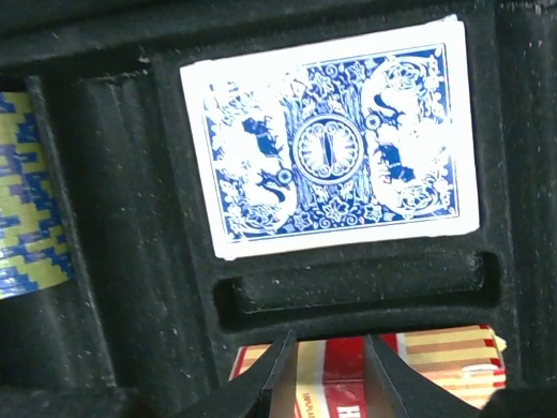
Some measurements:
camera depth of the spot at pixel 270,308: 18.3 cm
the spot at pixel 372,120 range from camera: 14.5 cm
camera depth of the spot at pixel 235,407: 8.0 cm
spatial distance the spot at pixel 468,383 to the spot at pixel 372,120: 9.2 cm
